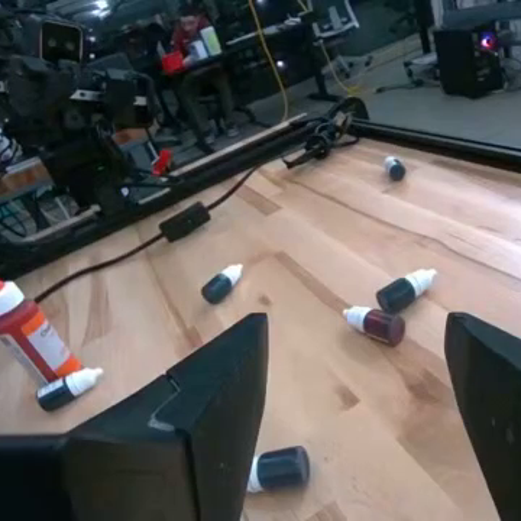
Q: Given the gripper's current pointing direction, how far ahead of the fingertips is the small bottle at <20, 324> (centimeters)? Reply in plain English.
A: In the pointing direction, the distance still to close between the jaws and the small bottle at <20, 324> is 21.7cm.
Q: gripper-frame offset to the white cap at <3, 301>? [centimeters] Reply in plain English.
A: Using the gripper's own axes, the move from the fingertips to the white cap at <3, 301> is 24.6cm to the left, 9.6cm down and 21.7cm forward.
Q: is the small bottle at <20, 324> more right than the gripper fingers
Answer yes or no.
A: No.
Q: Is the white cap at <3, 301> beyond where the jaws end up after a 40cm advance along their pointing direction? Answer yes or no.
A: No.
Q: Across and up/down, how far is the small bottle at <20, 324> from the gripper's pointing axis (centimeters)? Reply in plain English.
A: The alignment correction needed for the small bottle at <20, 324> in the gripper's frame is 23.8cm to the left and 11.5cm down.
